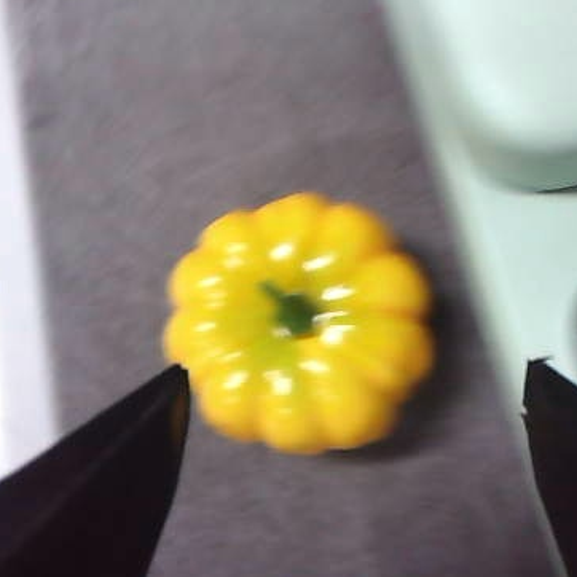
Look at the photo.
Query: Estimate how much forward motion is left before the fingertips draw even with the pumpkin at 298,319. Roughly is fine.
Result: 0.08 m
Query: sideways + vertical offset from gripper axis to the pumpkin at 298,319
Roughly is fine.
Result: 0.02 m left / 0.03 m down
